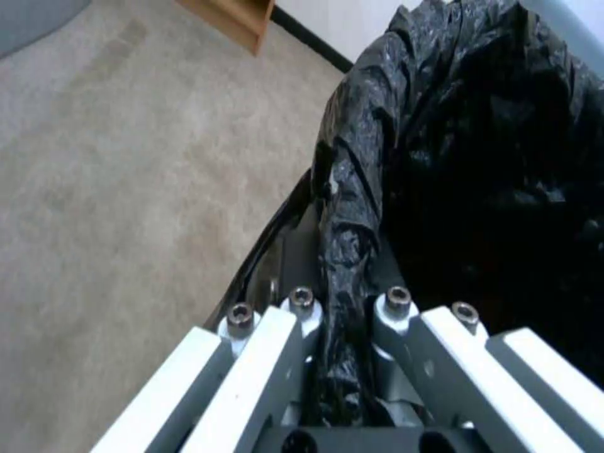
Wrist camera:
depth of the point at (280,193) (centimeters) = 73.2
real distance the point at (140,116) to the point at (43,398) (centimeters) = 42.7
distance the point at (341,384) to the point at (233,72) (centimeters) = 91.9
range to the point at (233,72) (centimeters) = 89.9
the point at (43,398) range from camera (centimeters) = 34.1
